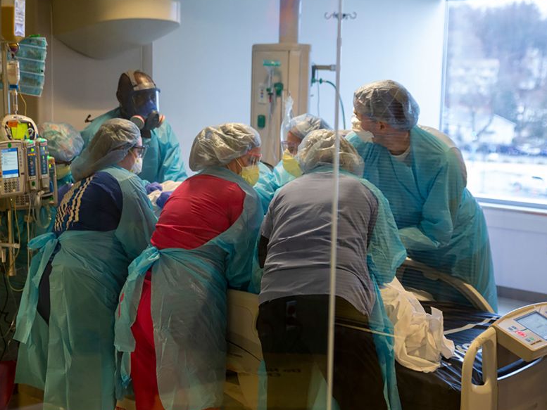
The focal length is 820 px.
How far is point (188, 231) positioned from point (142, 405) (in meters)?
0.68

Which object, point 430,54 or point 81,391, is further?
point 81,391

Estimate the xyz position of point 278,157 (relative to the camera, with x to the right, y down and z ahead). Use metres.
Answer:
(0.02, -0.16, 2.69)

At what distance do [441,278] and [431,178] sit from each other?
29 centimetres

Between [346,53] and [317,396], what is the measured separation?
1.05 m

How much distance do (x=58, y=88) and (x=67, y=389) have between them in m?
1.04

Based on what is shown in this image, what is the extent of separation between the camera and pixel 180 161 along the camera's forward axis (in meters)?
2.77

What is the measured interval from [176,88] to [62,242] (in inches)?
25.4

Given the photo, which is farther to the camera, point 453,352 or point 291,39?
point 291,39

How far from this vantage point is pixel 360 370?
2393 millimetres

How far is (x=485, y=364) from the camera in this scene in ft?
6.94

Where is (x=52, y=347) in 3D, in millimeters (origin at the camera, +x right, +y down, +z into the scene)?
(-757, 489, 2802)

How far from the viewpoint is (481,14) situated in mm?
2289

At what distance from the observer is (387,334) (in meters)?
2.30

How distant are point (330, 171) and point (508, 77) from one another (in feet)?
1.82

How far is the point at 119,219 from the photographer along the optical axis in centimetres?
269

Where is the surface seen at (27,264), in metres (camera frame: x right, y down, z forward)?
(-0.89, 0.22, 2.97)

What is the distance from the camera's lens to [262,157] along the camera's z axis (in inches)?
106

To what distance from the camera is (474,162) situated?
91.1 inches

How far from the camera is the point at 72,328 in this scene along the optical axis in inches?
109

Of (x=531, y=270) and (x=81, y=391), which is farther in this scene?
(x=81, y=391)
